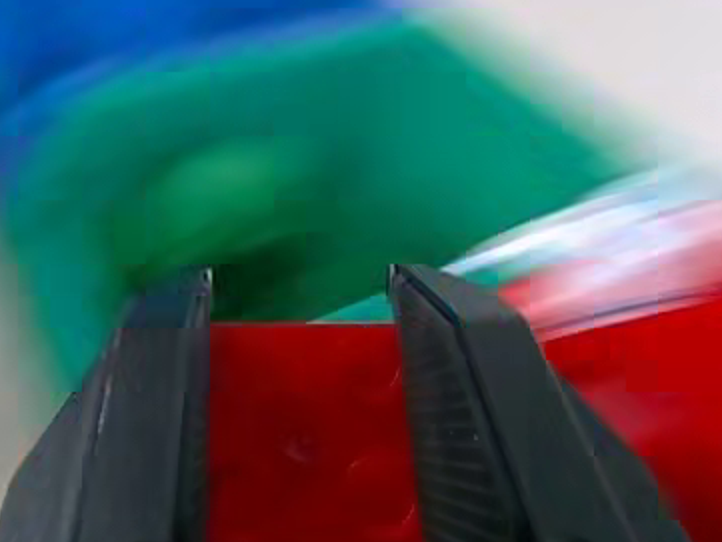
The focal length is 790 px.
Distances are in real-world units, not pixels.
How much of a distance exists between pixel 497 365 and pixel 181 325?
0.029 m

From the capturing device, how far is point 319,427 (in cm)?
9.6

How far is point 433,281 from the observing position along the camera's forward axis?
0.286 ft

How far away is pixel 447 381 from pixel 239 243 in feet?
0.599

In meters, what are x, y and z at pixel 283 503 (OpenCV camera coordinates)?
(-0.010, 0.029, 0.101)

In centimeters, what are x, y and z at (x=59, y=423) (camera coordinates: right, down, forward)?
(-2.6, 1.3, 6.6)

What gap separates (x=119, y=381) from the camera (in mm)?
67

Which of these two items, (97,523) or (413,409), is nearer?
(97,523)

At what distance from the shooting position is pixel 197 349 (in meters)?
0.074

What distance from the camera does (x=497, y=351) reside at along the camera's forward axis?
0.240 feet

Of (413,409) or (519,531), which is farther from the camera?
(413,409)

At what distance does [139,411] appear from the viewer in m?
0.065

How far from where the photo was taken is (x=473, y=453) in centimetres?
6.8

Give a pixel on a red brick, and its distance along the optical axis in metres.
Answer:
(299,453), 0.096 metres

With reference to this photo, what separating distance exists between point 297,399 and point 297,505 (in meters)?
0.016

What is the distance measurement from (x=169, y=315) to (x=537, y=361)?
3.5cm

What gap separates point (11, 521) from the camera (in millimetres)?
60
